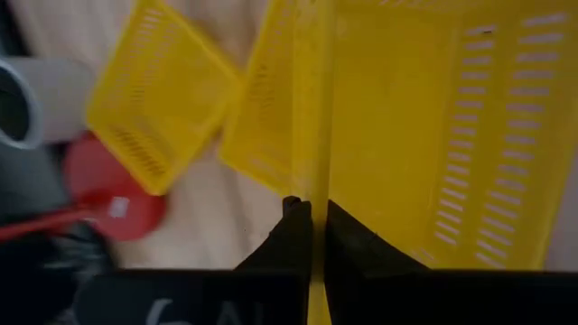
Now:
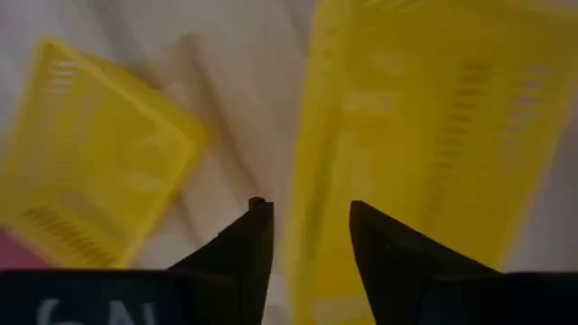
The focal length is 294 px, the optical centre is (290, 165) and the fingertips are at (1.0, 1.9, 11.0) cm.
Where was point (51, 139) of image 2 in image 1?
[133, 71]
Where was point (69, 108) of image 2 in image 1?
[150, 48]
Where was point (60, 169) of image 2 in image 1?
[134, 96]
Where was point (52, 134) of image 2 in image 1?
[134, 66]
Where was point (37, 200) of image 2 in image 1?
[115, 118]
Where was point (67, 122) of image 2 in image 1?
[146, 58]
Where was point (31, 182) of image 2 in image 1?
[113, 103]
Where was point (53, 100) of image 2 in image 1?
[141, 39]
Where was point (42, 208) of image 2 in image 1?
[119, 125]
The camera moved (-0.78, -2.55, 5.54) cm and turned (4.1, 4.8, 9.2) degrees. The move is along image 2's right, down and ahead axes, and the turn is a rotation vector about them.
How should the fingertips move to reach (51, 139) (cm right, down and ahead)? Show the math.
In image 1: (133, 71)
Lens distortion: small
With the camera's turn undone = (133, 71) rotated by (-4.1, -4.8, -9.2) degrees = (91, 118)
Parallax in x = 91 - 51 = 40 px
Pixels from centre = 91 - 290 = -199 px
Depth = (focal length × move right - pixels from centre × move ahead) / parallax = (294 × (-0.78) - (-199) × 5.54) / 40 = (-229.32 - (-1102.46)) / 40 = 873.14 / 40 = 21.8 cm
Right of the camera ≈ -18.0 cm
Down from the camera ≈ -1.9 cm
From the fingertips = (right, down, depth) - fingertips = (-18.0, -1.9, 21.8) - (1.0, 1.9, 11.0) = (-19.0, -3.8, 10.8) cm
Between the fingers? no
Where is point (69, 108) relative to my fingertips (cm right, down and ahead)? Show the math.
In image 1: (150, 48)
Lens distortion: small
With the camera's turn undone = (150, 48) rotated by (-4.1, -4.8, -9.2) degrees = (106, 93)
Parallax in x = 106 - 69 = 37 px
Pixels from centre = 106 - 290 = -184 px
Depth = (focal length × move right - pixels from centre × move ahead) / parallax = (294 × (-0.78) - (-184) × 5.54) / 37 = (-229.32 - (-1019.36)) / 37 = 790.04 / 37 = 21.4 cm
Right of the camera ≈ -16.3 cm
Down from the camera ≈ -4.2 cm
From the fingertips = (right, down, depth) - fingertips = (-16.3, -4.2, 21.4) - (1.0, 1.9, 11.0) = (-17.3, -6.1, 10.4) cm
Between the fingers? no
